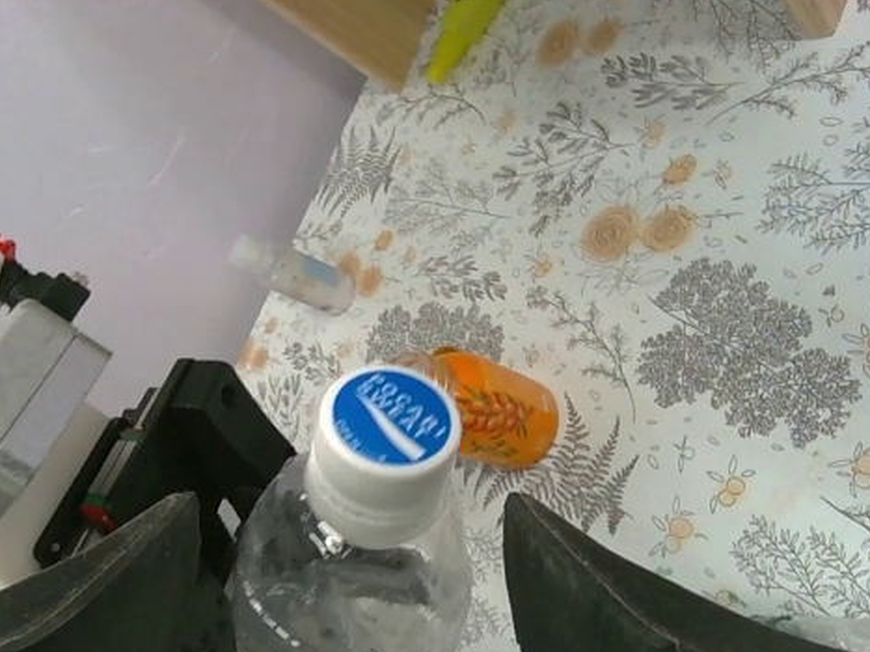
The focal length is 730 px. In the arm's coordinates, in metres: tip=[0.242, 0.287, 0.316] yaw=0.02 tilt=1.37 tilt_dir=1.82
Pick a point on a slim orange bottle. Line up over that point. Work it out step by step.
Slim orange bottle: at (507, 410)
Going straight down, the gripper lands at: (354, 513)
Offset right in the picture ≈ -0.132 m (measured in the arm's xy plane; from this camera angle, the point appears right of the landing spot)
Offset up in the picture ≈ 0.134 m
Picture right, in the arm's axes = (cos(yaw), sin(yaw)) = (cos(0.02), sin(0.02)) = (1.000, 0.020)
Picture up, in the arm's axes = (-sin(yaw), cos(yaw)) = (-0.020, 1.000)
Move = offset right × picture right + offset up × picture up = -0.132 × (1.000, 0.020) + 0.134 × (-0.020, 1.000) = (-0.135, 0.131) m
Goal = tip + move = (0.242, 0.287) + (-0.135, 0.131) = (0.107, 0.418) m
Length of the move = √((-0.135)² + 0.131²) = 0.188 m
Already lined up (within 0.02 m)? 0.188 ≥ 0.02, so no
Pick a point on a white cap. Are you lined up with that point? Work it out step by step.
White cap: at (386, 429)
Going straight down, the gripper lands at: (354, 513)
Offset right in the picture ≈ 0.015 m
Offset up in the picture ≈ 0.012 m
Picture right, in the arm's axes = (cos(yaw), sin(yaw)) = (cos(0.02), sin(0.02)) = (1.000, 0.020)
Picture up, in the arm's axes = (-sin(yaw), cos(yaw)) = (-0.020, 1.000)
Move = offset right × picture right + offset up × picture up = 0.015 × (1.000, 0.020) + 0.012 × (-0.020, 1.000) = (0.015, 0.012) m
Goal = tip + move = (0.242, 0.287) + (0.015, 0.012) = (0.257, 0.299) m
Length of the move = √(0.015² + 0.012²) = 0.019 m
Lined up (within 0.02 m)? 0.019 < 0.02, so yes
